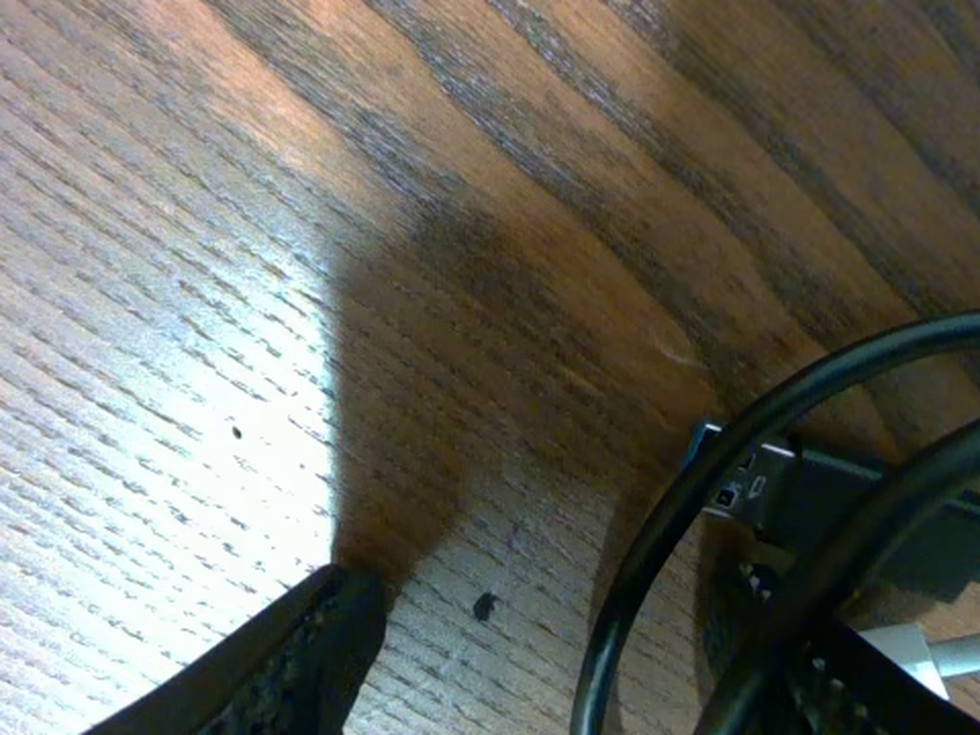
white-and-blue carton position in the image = White-and-blue carton not found.
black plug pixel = <815, 501>
